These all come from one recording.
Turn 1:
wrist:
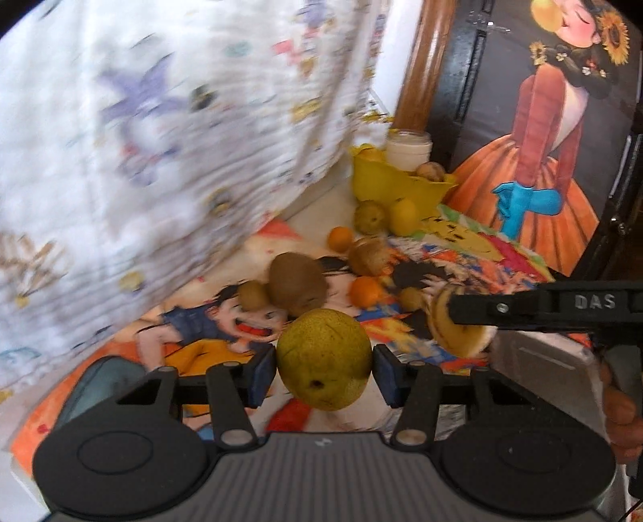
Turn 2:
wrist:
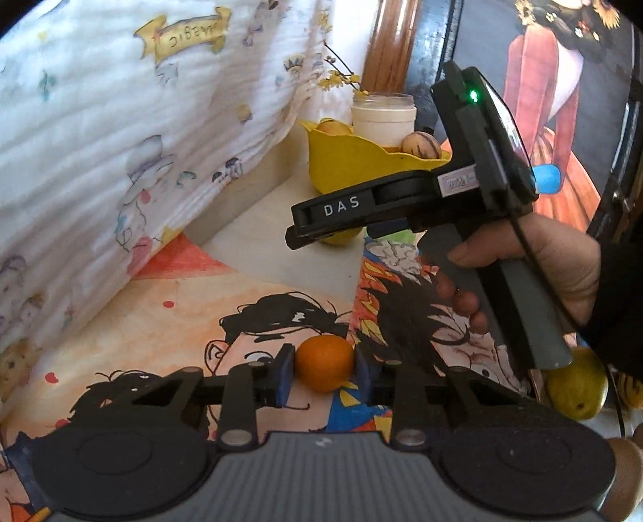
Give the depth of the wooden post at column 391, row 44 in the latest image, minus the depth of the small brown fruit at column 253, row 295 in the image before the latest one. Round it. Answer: 5 in.
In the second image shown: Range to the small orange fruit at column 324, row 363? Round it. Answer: 5 in.
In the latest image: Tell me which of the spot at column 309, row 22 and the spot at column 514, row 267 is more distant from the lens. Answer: The spot at column 309, row 22.
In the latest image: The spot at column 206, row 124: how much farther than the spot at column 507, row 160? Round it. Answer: 2 in.
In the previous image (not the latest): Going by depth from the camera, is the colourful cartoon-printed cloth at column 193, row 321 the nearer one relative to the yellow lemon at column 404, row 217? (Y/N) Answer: Y.
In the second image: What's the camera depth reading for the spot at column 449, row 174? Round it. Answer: 5 in.
